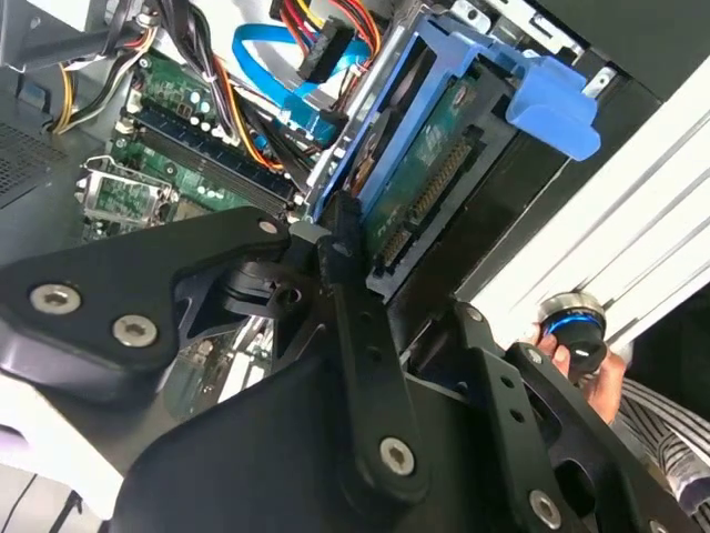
Q1. The surface at x=571, y=343 vs the surface at x=285, y=340, which is nearer the lens?
A1. surface at x=285, y=340

Q2. The surface at x=285, y=340 to the disk at x=427, y=184, how far, in millimetres? A rough figure will do.
A2. 54

Q3. what depth is the disk at x=427, y=184 at
[millimetres] A rough figure will do.
A3. 115

Q4. Let me know whether the surface at x=41, y=150 is farther from the camera than 500mm. (Y/N)
A4. N

Q5. Report the depth value at the surface at x=235, y=283. [millimetres] A rough figure will do.
A5. 102

Q6. Which sits further from the lens, the surface at x=682, y=361 or the surface at x=291, y=466?
A6. surface at x=682, y=361

Q7. Quick sanity check: the surface at x=91, y=485 more than 100mm out from the camera? (Y/N)
A7. N

